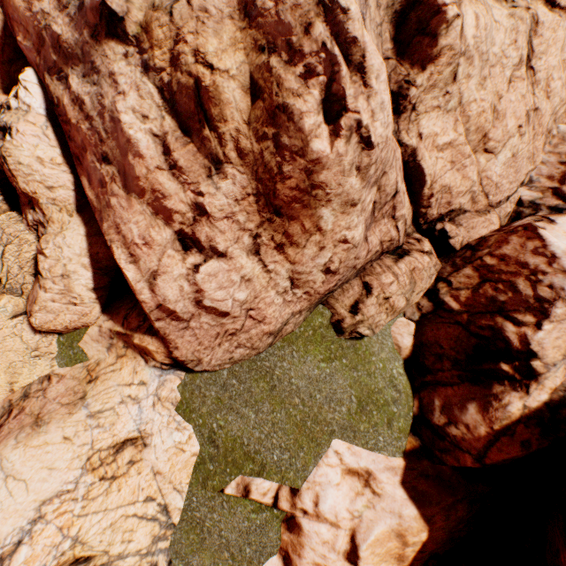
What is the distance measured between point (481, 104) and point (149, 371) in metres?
9.28

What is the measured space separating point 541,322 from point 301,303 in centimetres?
449

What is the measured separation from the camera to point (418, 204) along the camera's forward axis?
650cm

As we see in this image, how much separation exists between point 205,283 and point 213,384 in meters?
2.71

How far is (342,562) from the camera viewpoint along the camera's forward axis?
567 cm

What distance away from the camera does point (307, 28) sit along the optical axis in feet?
12.4

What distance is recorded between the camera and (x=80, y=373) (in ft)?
21.4

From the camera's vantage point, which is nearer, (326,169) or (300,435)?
(326,169)

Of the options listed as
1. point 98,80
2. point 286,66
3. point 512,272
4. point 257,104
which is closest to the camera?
point 286,66

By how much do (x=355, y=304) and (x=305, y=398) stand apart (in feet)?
7.73

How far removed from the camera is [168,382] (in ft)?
21.4

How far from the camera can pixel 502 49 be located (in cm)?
583

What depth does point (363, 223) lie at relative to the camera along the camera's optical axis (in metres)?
5.12

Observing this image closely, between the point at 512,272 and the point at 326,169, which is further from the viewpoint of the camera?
the point at 512,272

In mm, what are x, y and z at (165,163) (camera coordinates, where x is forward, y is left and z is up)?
(4730, 1959, 2003)

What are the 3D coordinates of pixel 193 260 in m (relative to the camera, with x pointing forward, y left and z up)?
(5.14, 1.63, 0.41)

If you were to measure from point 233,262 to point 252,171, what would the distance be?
1.59 metres

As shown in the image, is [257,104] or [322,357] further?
[322,357]

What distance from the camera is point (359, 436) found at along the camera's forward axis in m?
6.14

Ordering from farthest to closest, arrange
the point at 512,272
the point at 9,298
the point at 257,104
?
1. the point at 9,298
2. the point at 512,272
3. the point at 257,104

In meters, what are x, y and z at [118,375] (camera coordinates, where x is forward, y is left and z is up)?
(6.34, 3.68, -2.07)

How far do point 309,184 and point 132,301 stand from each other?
195 inches

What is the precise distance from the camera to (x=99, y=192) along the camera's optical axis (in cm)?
551
